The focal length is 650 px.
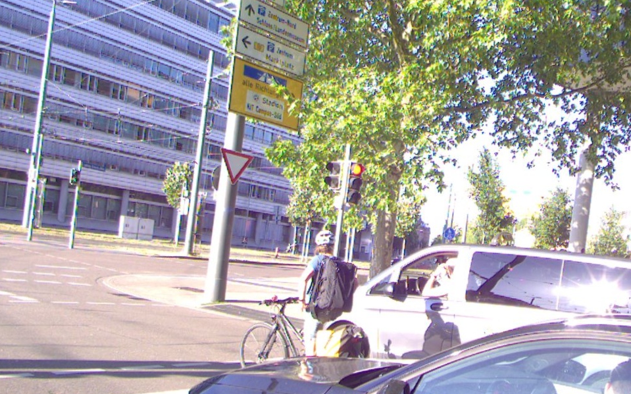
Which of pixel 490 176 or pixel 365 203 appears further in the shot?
pixel 490 176

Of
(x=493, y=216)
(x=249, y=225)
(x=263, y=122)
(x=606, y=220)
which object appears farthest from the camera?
(x=249, y=225)

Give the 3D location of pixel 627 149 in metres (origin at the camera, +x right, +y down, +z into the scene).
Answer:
(10.60, -1.63, 20.98)

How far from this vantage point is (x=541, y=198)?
46.7 m

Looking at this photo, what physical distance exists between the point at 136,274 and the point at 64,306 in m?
9.80

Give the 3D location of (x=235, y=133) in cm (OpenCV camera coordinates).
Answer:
(-872, -682, 7820)

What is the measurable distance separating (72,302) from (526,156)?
38.0 ft

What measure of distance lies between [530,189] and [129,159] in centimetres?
4010

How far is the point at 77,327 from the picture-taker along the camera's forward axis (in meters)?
10.1

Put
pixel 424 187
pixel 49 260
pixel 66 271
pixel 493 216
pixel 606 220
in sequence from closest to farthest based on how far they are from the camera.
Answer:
pixel 424 187, pixel 66 271, pixel 49 260, pixel 493 216, pixel 606 220

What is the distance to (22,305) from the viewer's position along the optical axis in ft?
38.0

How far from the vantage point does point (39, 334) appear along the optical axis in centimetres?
904

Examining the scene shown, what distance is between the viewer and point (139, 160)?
69.3m

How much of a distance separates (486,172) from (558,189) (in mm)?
9434

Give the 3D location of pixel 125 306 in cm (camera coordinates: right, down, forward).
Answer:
(-361, 208, 1330)

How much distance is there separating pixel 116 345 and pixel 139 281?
10.8 metres

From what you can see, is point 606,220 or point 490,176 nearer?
point 490,176

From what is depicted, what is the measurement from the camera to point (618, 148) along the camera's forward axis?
2132 centimetres

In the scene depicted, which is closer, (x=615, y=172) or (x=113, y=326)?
(x=113, y=326)

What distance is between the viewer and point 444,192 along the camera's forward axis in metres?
16.6

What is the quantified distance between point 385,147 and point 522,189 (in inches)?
1331

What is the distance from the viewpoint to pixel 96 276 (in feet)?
64.1

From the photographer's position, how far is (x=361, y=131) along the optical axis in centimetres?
1608
